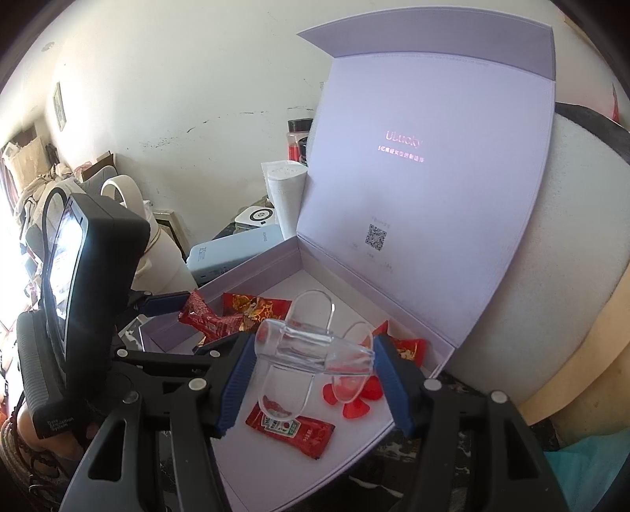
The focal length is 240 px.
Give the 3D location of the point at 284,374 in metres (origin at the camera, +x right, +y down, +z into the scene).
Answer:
(-0.028, 0.100, 0.223)

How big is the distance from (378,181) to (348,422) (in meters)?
0.21

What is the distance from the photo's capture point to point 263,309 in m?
0.25

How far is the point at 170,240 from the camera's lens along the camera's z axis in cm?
24.2

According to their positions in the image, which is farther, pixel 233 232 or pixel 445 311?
pixel 233 232

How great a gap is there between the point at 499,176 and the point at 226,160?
54.9 cm

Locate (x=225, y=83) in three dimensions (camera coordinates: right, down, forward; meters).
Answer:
(-0.182, -0.391, 0.363)

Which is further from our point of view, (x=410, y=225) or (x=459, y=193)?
(x=410, y=225)

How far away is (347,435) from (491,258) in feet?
0.59

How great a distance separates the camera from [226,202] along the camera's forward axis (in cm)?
60.0

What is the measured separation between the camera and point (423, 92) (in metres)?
0.14

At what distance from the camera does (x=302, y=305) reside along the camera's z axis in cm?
28.3

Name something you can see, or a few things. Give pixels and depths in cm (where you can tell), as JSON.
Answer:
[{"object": "clear plastic clip", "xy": [310, 348]}, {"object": "flat ketchup sachet", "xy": [292, 430], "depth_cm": 17.5}]

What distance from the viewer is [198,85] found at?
381 mm

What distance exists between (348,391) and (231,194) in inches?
21.34

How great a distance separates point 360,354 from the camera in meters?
0.12

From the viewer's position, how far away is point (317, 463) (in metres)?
0.16

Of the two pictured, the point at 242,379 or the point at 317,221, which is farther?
the point at 317,221
